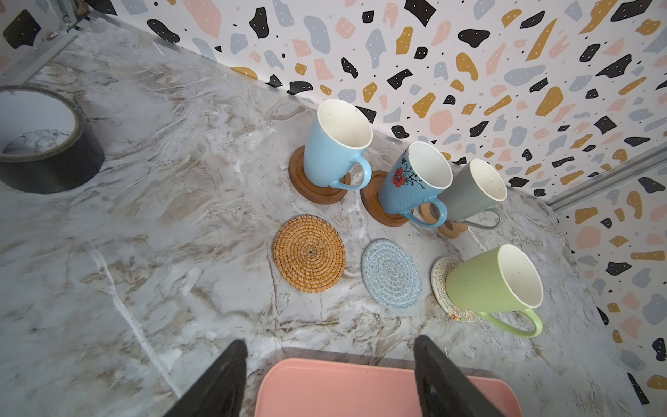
the light blue mug located at (341, 132) vert. offset from the gripper's centerline, wrist cam	up by 39 millimetres
L/R of the light blue mug located at (341, 132) w.r.t. gripper	right
the light green mug located at (494, 283) lateral offset from jaws	right by 226 millimetres
gripper approach distance the light blue mug located at (341, 132)	312 millimetres
tool tip to the pale blue coaster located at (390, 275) along axis	228 millimetres
forward reach from the gripper tips to the light green mug located at (494, 283)	182 millimetres
the pale blue coaster left or right of hand	right
